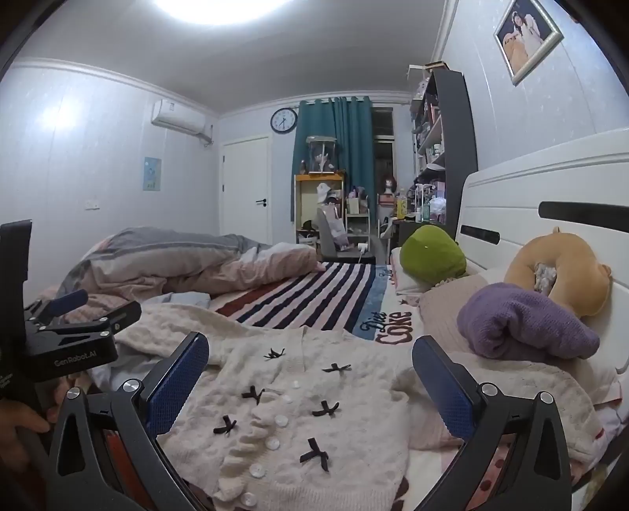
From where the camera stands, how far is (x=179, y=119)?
7.957ft

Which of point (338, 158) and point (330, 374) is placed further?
point (338, 158)

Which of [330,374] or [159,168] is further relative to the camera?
[159,168]

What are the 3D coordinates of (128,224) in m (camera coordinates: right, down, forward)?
(-2.023, -0.480, 2.136)

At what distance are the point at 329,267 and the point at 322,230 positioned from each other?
77.2 centimetres

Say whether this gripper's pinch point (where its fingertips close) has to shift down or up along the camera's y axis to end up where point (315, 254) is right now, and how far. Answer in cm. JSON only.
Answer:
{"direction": "up", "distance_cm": 10.1}

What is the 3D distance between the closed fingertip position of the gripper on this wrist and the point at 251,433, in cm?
26.4

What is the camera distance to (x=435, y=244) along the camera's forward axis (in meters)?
0.897

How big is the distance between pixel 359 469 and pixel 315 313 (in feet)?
2.026

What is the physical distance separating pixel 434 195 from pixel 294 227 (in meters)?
1.976

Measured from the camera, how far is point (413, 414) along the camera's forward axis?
1.136 feet

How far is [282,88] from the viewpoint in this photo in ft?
8.872

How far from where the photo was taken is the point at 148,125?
2.103 meters

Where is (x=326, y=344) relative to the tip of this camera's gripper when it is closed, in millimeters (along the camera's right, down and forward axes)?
(44, 170, 490)

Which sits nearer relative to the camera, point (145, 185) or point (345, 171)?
point (145, 185)

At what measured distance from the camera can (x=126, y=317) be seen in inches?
6.09

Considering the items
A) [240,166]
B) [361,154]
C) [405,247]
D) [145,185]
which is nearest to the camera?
[405,247]

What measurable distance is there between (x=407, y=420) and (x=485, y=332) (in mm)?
191

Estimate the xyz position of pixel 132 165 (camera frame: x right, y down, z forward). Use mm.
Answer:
(-2019, -1158, 2039)

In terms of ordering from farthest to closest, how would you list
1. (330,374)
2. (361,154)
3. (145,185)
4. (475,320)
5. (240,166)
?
(240,166) > (361,154) > (145,185) > (330,374) > (475,320)

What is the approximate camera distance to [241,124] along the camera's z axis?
10.922ft

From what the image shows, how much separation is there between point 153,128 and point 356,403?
3.361m

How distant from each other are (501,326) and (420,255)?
69.8cm

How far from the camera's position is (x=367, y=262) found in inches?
81.00

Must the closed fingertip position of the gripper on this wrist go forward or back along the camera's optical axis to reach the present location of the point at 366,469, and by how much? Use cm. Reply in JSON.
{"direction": "forward", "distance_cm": 10.2}

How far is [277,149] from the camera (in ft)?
10.771

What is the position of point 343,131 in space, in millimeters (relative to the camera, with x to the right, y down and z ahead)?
(466, -1828, 2871)
